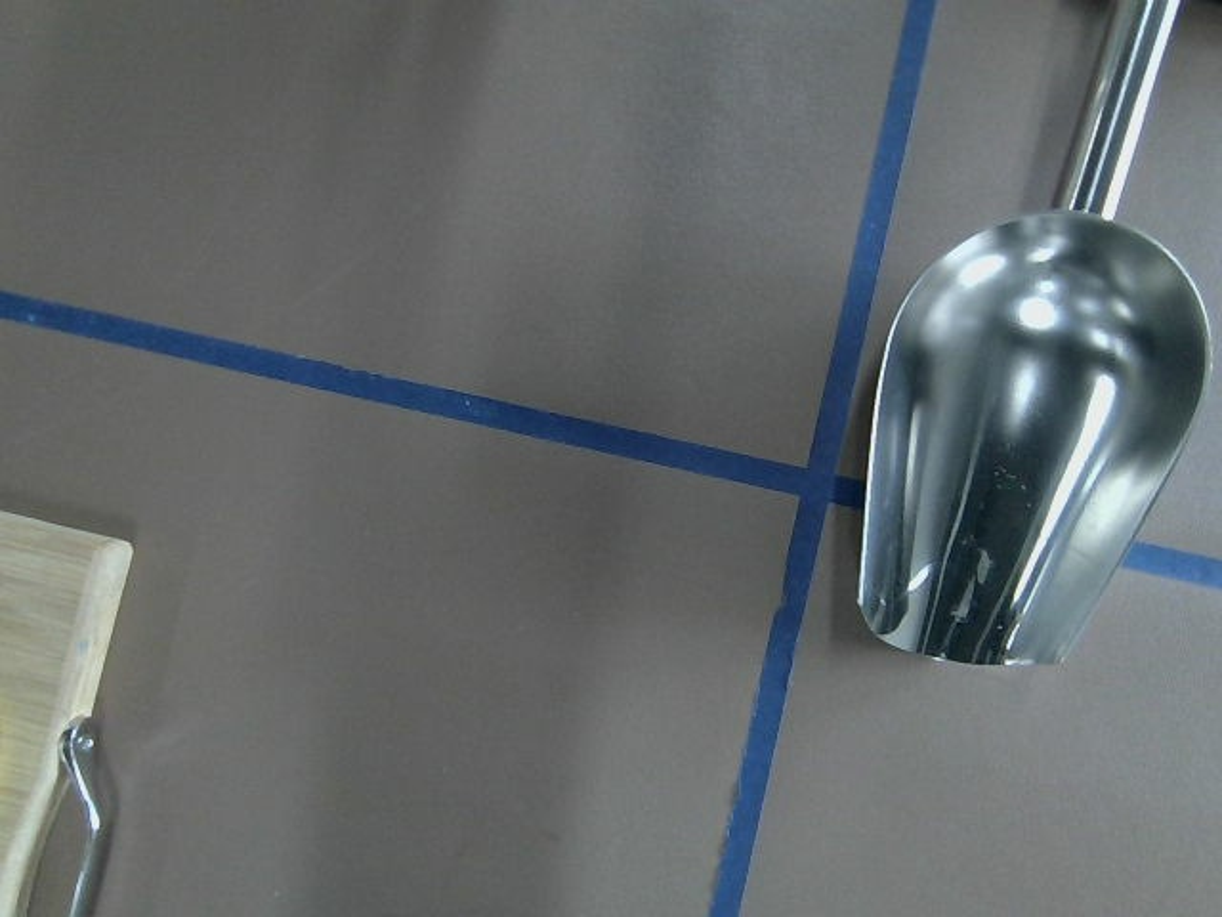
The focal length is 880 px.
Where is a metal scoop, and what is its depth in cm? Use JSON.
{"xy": [1032, 430], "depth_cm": 28.5}
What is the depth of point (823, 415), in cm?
31.4
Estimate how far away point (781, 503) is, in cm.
31.2
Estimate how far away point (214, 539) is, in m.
0.315
